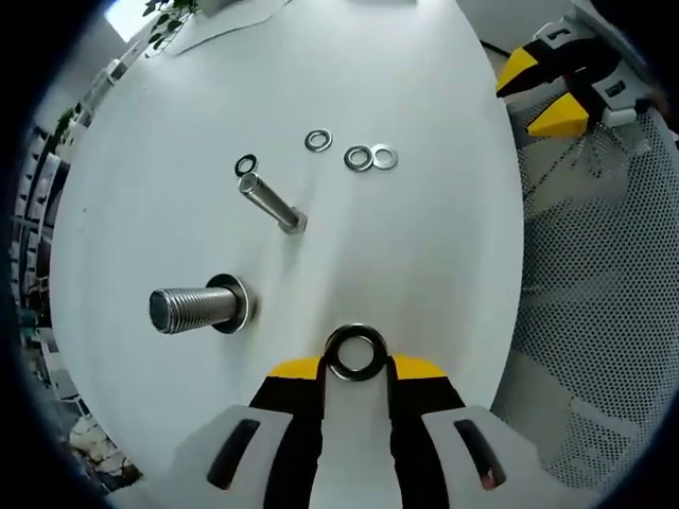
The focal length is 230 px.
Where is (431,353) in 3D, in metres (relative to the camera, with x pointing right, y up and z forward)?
(0.050, -0.060, 0.126)

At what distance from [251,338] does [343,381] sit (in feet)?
0.21

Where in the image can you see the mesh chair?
(595, 297)

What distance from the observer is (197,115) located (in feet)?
0.51

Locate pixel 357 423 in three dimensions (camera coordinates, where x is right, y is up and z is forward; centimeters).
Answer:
(0.3, -11.2, 12.2)

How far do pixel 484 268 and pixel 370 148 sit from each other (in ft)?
0.36

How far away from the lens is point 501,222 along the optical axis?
13.1 centimetres

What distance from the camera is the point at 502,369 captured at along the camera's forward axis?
0.393 feet

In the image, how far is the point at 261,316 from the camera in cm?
13.2

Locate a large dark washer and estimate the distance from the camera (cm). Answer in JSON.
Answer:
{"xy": [354, 354], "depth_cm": 12.7}

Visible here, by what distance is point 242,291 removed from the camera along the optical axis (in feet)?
0.40

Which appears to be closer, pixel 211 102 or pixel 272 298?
pixel 272 298

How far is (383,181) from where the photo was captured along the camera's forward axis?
0.452 feet

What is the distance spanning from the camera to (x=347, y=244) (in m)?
0.13

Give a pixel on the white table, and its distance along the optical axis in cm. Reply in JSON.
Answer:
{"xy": [423, 253], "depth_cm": 13.2}

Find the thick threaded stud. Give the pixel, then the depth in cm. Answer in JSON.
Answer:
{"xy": [193, 306], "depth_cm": 8.1}

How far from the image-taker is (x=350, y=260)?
0.13 meters

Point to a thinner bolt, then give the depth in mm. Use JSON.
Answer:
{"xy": [271, 203], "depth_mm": 93}

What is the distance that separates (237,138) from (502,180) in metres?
0.21

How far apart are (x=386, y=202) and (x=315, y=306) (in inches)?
3.06
